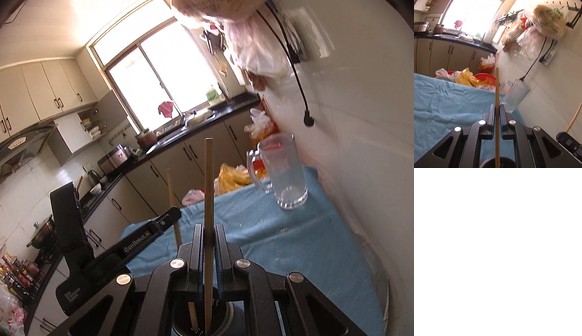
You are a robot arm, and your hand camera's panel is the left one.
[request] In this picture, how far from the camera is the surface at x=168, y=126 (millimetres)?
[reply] around 1996 millimetres
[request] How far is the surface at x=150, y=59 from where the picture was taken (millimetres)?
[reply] around 1651 millimetres
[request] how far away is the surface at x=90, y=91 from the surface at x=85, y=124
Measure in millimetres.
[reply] around 473 millimetres
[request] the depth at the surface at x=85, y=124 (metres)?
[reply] around 1.641 metres
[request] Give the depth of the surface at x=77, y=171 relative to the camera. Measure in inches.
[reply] around 62.5 inches
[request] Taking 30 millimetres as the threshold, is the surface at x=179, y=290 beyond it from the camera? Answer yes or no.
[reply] yes
